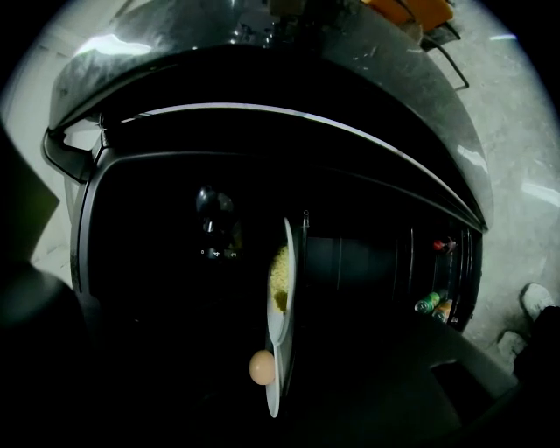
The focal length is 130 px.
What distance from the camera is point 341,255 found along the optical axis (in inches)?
14.56

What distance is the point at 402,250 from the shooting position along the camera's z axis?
0.372m

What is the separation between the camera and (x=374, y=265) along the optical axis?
38.1cm

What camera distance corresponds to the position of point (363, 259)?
37.8 centimetres
